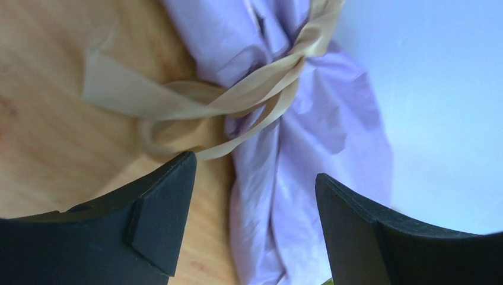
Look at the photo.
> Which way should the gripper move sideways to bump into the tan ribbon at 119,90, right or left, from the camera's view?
left
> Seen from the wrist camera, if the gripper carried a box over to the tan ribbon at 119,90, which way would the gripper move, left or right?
left
